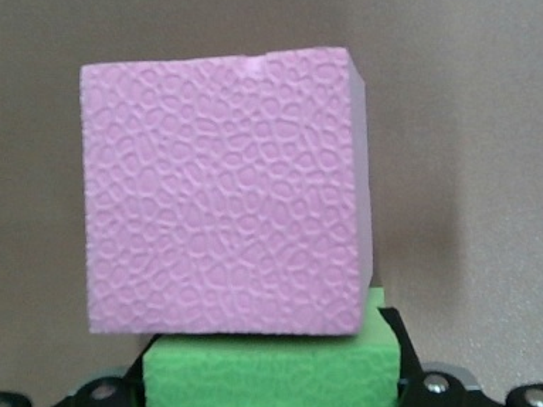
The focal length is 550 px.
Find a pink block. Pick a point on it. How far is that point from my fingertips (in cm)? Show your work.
Where the fingertips would meet: at (284, 331), depth ≈ 16.4 cm
Pink block: at (227, 203), depth ≈ 11.6 cm
Forward = object depth − fingertip depth = 11.6 − 16.4 = -4.8 cm
Right of the fingertips ≈ -0.9 cm
Down from the fingertips ≈ -4.5 cm
Total distance = √(forward² + right² + down²) = √((-4.8)² + (-0.9)² + (-4.5)²) = 6.6 cm
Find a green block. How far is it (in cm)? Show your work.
Pixel: (240, 402)
Edge pixels: (146, 390), (397, 376)
Apparent size = √((397 − 146)² + (390 − 376)²) = 251 px
Physical size ≈ 5.5 cm
Depth = focal length × physical size / apparent size = 550 × 5.5 / 251 = 12.1 cm
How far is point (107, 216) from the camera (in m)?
0.119
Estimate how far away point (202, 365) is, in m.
0.119
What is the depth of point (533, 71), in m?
0.171
